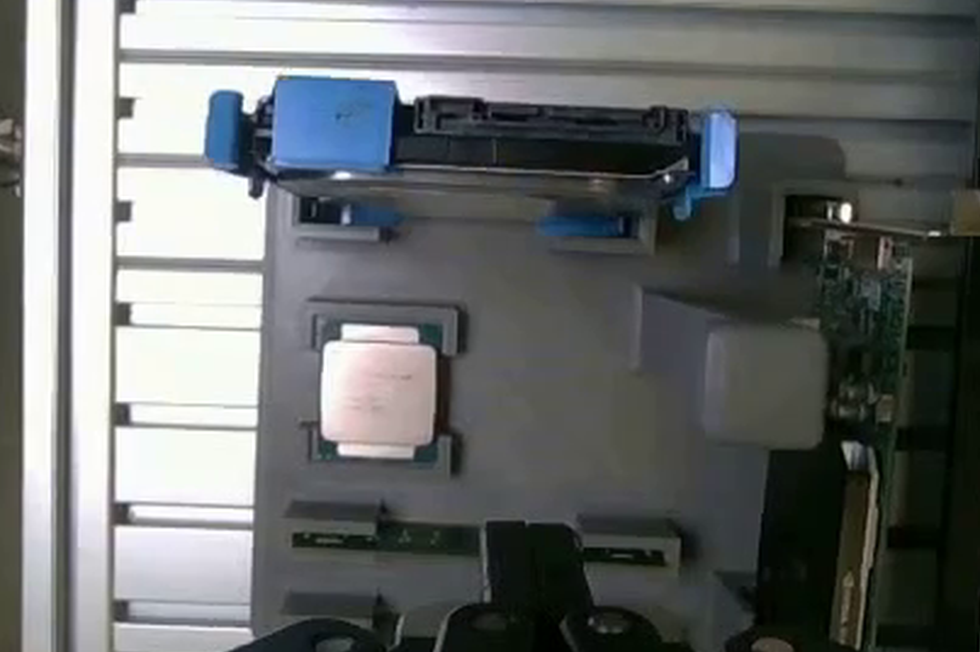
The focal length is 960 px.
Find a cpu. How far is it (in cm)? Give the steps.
Position in the image: (378, 395)
Edge pixels: (319, 400), (436, 400)
Apparent span = 436 - 319 = 117 px
Physical span ≈ 4.3 cm
Depth = focal length * physical span / apparent span = 960 * 4.3 / 117 = 35.3 cm
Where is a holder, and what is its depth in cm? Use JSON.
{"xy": [570, 395], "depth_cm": 36.4}
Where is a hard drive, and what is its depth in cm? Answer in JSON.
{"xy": [475, 142], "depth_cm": 21.4}
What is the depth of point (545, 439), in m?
0.36
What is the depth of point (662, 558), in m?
0.35
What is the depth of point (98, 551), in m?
0.38
